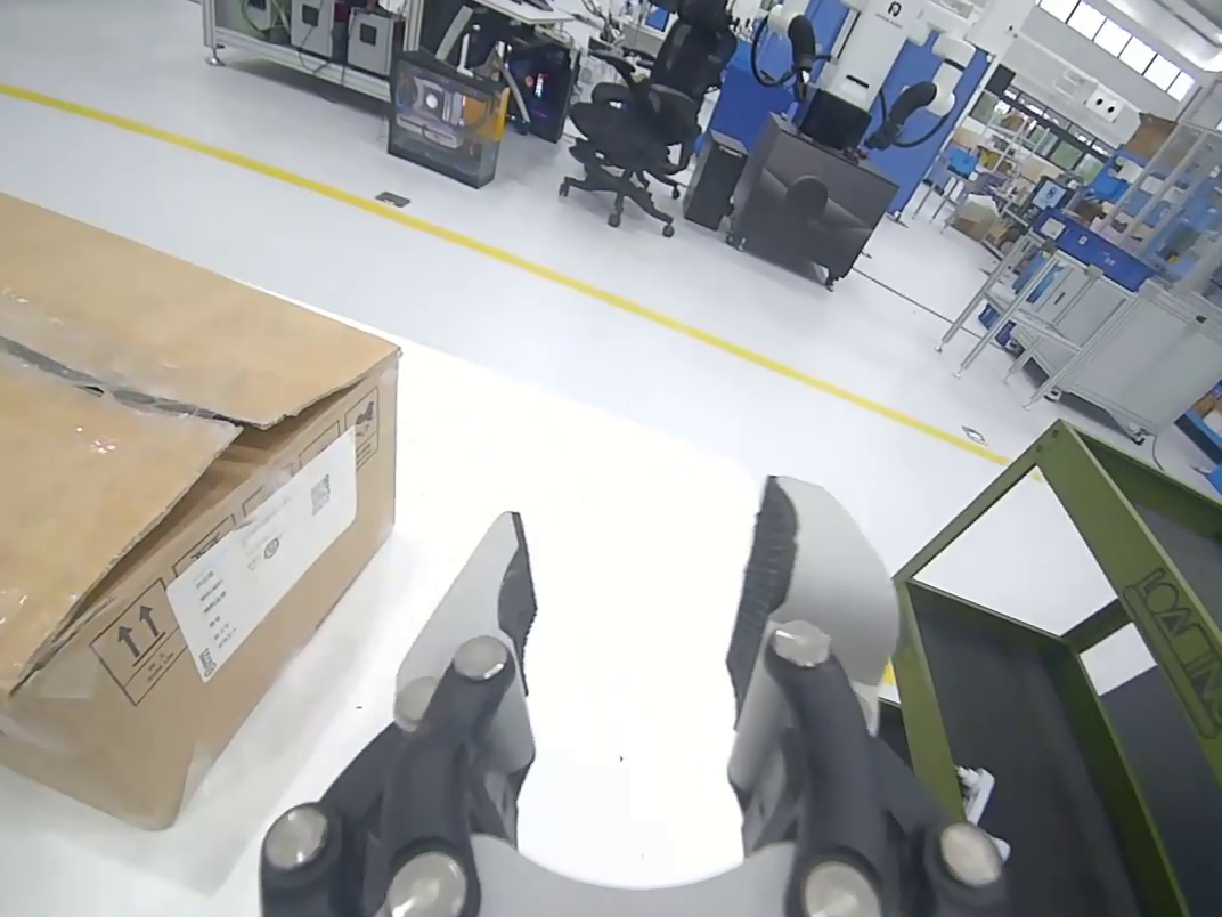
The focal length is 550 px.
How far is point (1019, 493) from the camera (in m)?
2.418
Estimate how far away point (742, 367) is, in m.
2.260
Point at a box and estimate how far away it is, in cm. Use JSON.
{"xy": [168, 447], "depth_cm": 22.5}
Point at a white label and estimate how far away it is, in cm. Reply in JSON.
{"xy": [238, 582], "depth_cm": 26.6}
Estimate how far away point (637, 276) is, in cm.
250.5
